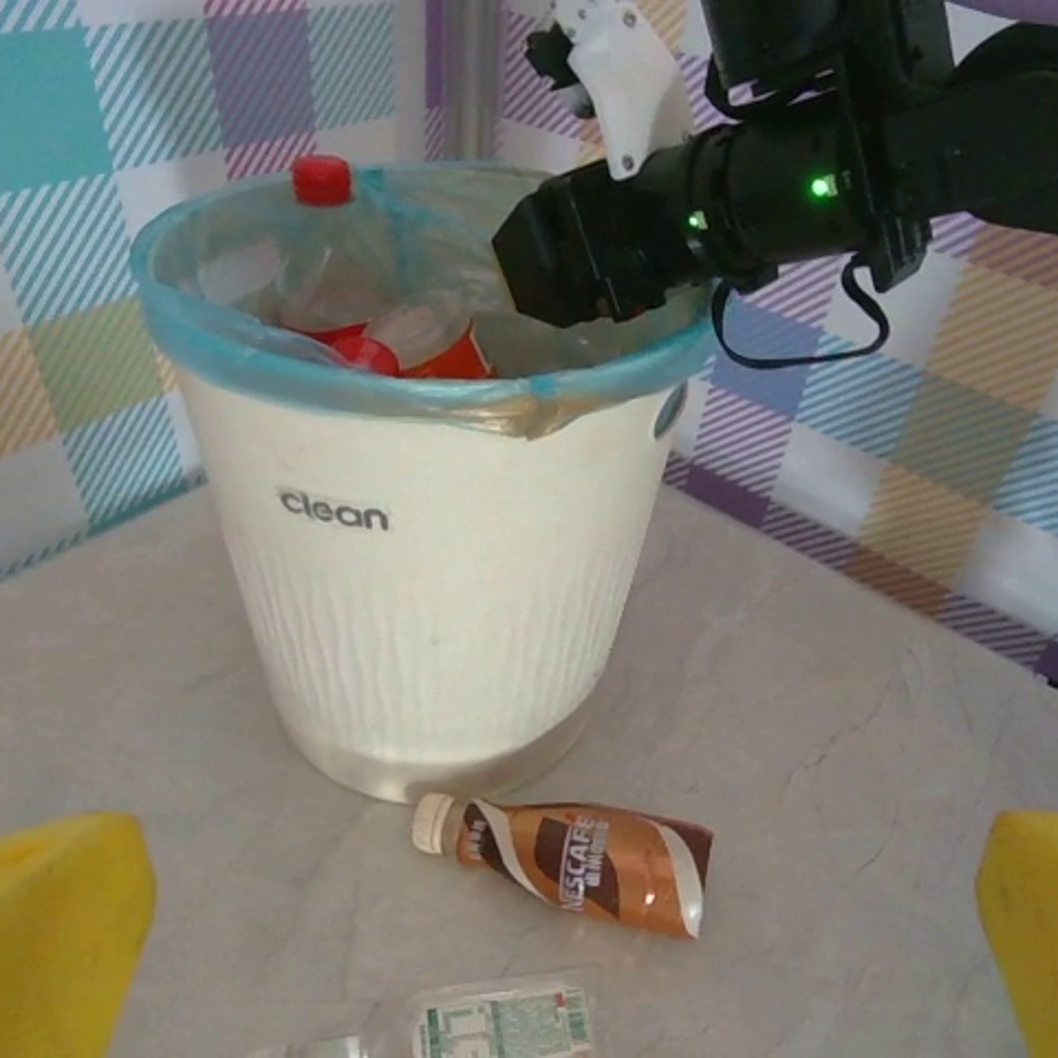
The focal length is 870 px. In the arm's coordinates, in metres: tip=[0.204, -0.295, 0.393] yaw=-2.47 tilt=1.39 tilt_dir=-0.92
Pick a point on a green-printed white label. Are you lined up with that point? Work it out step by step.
Green-printed white label: pixel (538, 1023)
Spot straight below the gripper: below the picture
Gap right in the picture ≈ 0.023 m
Gap up in the picture ≈ 0.120 m
Picture right, in the arm's axes = (cos(yaw), sin(yaw)) = (cos(-2.47), sin(-2.47)) = (-0.783, -0.622)
Picture up, in the arm's axes = (-sin(yaw), cos(yaw)) = (0.622, -0.783)
Move = gap right · picture right + gap up · picture up = 0.023 · (-0.783, -0.622) + 0.120 · (0.622, -0.783) = (0.057, -0.108) m
Goal = tip + move = (0.204, -0.295) + (0.057, -0.108) = (0.261, -0.403) m
Distance to move = √(0.057² + (-0.108)²) = 0.122 m
Lined up (within 0.02 m)? 0.122 ≥ 0.02, so no
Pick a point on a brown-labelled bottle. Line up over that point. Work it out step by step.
Brown-labelled bottle: pixel (631, 869)
Spot straight below the gripper: below the picture
Gap right in the picture ≈ 0.069 m
Gap up in the picture ≈ 0.197 m
Picture right, in the arm's axes = (cos(yaw), sin(yaw)) = (cos(-2.47), sin(-2.47)) = (-0.783, -0.622)
Picture up, in the arm's axes = (-sin(yaw), cos(yaw)) = (0.622, -0.783)
Move = gap right · picture right + gap up · picture up = 0.069 · (-0.783, -0.622) + 0.197 · (0.622, -0.783) = (0.069, -0.197) m
Goal = tip + move = (0.204, -0.295) + (0.069, -0.197) = (0.273, -0.492) m
Distance to move = √(0.069² + (-0.197)²) = 0.209 m
Lined up already (within 0.02 m)? 0.209 ≥ 0.02, so no
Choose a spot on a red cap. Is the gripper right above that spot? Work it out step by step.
Red cap: pixel (322, 181)
Spot straight below the gripper: below the picture
Gap right in the picture ≈ -0.114 m
Gap up in the picture ≈ 0.411 m
Picture right, in the arm's axes = (cos(yaw), sin(yaw)) = (cos(-2.47), sin(-2.47)) = (-0.783, -0.622)
Picture up, in the arm's axes = (-sin(yaw), cos(yaw)) = (0.622, -0.783)
Move = gap right · picture right + gap up · picture up = -0.114 · (-0.783, -0.622) + 0.411 · (0.622, -0.783) = (0.345, -0.251) m
Goal = tip + move = (0.204, -0.295) + (0.345, -0.251) = (0.549, -0.546) m
Distance to move = √(0.345² + (-0.251)²) = 0.427 m
Lined up (within 0.02 m)? 0.427 ≥ 0.02, so no
